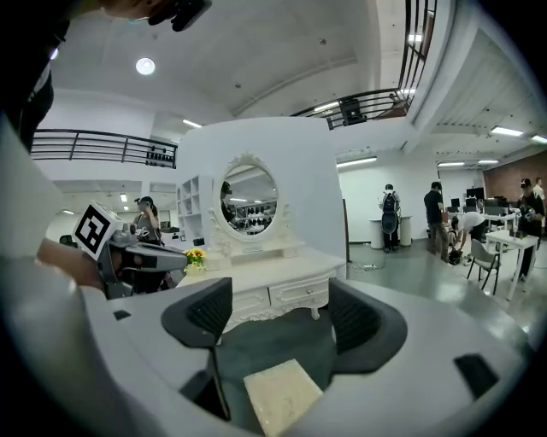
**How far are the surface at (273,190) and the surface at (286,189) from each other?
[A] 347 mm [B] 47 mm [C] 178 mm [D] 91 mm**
[C] 178 mm

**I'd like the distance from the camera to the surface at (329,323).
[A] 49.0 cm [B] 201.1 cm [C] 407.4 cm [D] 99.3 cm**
[D] 99.3 cm

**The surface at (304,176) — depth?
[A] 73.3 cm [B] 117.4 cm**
[B] 117.4 cm

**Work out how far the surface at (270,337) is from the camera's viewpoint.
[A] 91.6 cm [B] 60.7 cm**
[A] 91.6 cm

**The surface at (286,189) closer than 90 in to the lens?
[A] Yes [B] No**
[A] Yes

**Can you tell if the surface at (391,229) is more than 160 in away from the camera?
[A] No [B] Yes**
[A] No

